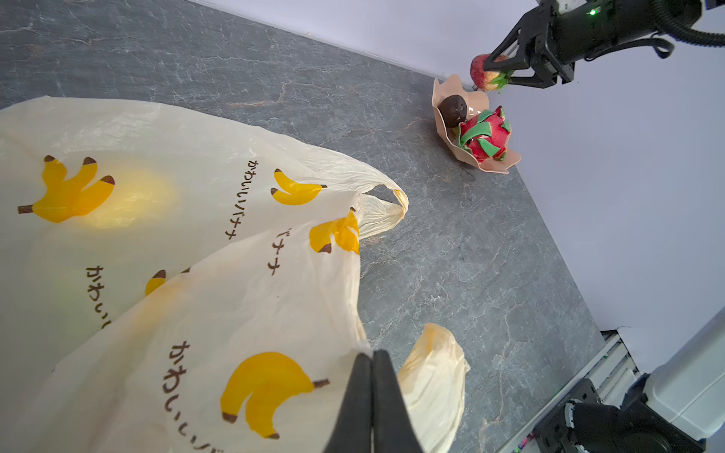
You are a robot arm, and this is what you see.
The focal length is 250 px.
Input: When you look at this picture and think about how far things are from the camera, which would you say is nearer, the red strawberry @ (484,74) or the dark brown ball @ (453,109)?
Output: The red strawberry
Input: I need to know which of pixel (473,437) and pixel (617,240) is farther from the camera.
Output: Pixel (617,240)
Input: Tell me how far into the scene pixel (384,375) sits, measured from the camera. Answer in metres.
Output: Approximately 0.080 m
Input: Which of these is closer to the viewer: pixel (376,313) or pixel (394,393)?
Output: Pixel (394,393)
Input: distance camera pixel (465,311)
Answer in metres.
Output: Approximately 0.414 m
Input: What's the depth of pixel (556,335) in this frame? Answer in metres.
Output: Approximately 0.498 m
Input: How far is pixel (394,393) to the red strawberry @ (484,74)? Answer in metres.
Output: Approximately 0.460 m
